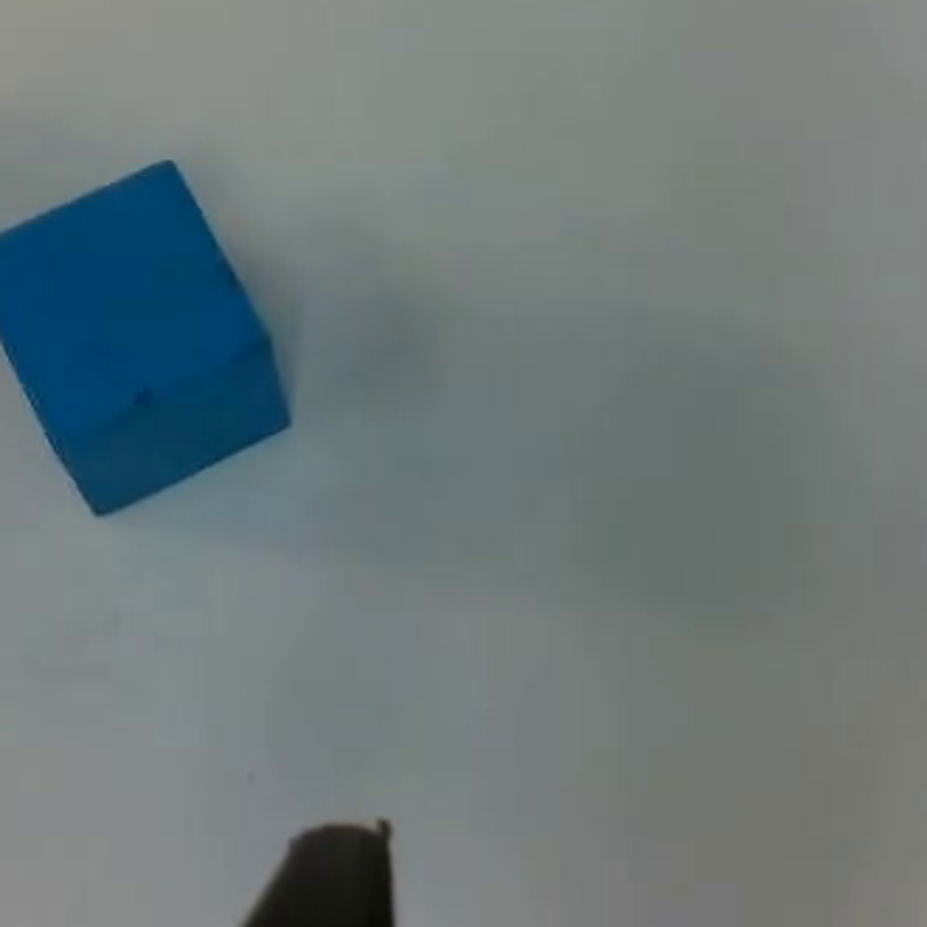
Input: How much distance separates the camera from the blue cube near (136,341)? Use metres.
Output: 0.348 m
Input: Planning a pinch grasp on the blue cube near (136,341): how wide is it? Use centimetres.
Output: 4.7 cm
